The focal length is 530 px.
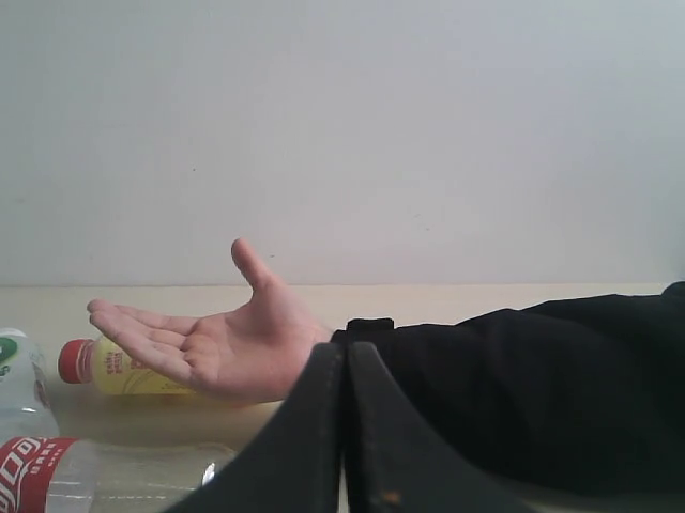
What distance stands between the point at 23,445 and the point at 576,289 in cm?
63.5

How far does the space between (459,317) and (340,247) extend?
176 mm

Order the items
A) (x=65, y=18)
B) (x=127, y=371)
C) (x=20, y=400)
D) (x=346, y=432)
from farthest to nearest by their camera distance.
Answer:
(x=65, y=18)
(x=127, y=371)
(x=20, y=400)
(x=346, y=432)

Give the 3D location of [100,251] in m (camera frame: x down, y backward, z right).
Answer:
(0.020, -0.693, -0.314)

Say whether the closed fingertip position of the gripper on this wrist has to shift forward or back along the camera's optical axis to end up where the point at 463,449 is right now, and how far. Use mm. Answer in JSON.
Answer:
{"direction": "forward", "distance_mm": 174}

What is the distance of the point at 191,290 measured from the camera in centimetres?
71.0

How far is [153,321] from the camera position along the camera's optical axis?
1.215 ft

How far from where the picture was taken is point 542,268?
714 millimetres

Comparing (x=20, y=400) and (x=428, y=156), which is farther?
(x=428, y=156)

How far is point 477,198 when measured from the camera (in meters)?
0.67

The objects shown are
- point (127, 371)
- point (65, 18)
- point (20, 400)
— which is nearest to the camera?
point (20, 400)

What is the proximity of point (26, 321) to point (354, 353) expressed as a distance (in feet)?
2.14

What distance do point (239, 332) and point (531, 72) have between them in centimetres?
45.5

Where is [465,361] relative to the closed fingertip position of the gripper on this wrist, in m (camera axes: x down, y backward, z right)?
(0.040, -0.183, 0.072)

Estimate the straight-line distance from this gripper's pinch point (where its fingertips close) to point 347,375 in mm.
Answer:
21

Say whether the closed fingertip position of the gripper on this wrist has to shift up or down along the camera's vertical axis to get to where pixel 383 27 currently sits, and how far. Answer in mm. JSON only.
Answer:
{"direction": "up", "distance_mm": 263}

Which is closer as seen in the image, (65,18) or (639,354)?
(639,354)

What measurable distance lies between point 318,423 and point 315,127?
1.865 ft

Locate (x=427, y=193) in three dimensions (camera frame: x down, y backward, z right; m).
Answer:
(-0.054, -0.665, 0.110)

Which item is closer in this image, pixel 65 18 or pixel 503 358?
pixel 503 358

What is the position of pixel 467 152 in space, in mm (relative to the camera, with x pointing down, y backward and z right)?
(-103, -644, 154)

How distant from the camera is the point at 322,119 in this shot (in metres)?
0.62

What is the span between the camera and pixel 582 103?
24.54 inches

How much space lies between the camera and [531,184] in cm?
66.3

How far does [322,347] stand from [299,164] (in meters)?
0.55

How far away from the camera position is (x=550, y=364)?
11.46 inches

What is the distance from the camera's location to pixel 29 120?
62.4cm
